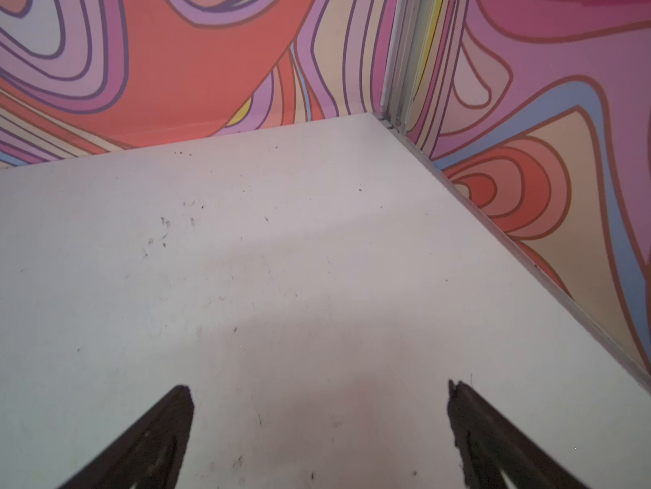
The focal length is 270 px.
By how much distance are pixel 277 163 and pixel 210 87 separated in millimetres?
152

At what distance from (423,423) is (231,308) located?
149mm

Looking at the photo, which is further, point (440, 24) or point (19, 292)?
point (440, 24)

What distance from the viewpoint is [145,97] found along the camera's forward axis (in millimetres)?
359

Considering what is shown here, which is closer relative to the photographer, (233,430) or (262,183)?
(233,430)

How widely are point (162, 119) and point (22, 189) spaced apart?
0.578 feet

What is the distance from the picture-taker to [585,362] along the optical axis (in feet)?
0.625

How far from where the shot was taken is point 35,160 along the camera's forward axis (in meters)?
0.360

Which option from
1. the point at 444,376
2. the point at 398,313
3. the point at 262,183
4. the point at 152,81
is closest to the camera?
the point at 444,376

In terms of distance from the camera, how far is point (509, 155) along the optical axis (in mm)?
308

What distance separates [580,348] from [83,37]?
550 mm

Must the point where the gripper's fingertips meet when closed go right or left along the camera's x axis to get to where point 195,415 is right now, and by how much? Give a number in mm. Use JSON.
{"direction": "left", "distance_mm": 74}

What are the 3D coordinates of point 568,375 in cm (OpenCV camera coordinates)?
(15.9, 8.0, 18.5)

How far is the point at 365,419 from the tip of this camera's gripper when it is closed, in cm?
8.9

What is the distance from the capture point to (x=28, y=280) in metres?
0.221

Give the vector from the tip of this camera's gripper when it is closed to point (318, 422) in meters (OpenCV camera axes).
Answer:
(0.000, 0.049, 0.068)

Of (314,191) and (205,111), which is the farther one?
(205,111)

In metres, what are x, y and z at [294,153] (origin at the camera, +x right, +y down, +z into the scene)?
(-0.041, -0.111, 0.356)

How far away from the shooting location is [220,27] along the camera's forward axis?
0.338 metres

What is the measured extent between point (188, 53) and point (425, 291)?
15.24 inches

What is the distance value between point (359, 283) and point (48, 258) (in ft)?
0.907

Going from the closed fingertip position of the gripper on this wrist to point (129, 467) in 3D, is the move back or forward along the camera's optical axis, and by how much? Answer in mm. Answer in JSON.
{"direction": "back", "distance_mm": 31}

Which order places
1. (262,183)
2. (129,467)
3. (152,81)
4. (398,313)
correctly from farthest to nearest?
(152,81) → (262,183) → (398,313) → (129,467)

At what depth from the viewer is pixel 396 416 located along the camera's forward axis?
166 millimetres

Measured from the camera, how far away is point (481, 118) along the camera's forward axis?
332 millimetres

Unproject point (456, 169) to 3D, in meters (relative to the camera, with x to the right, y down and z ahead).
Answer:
(0.183, -0.099, 0.391)

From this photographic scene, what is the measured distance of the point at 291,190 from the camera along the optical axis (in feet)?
1.003
